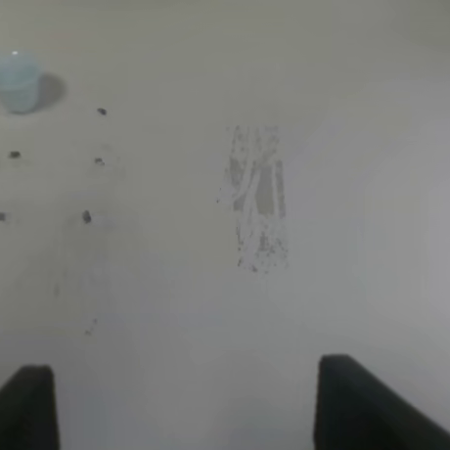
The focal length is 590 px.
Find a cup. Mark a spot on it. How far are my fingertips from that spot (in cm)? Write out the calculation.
Where the fingertips would meet: at (174, 384), depth ≈ 12.0 cm
Cup: at (13, 75), depth ≈ 57.0 cm
Ahead = object depth - fingertip depth = 57.0 - 12.0 = 45.0 cm
Right of the fingertips ≈ -14.4 cm
Down from the fingertips ≈ -18.2 cm
Distance = √(ahead² + right² + down²) = √(45.0² + (-14.4)² + (-18.2)²) = 50.6 cm
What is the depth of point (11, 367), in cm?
39.4
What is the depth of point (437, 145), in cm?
53.2
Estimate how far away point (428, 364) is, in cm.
39.1
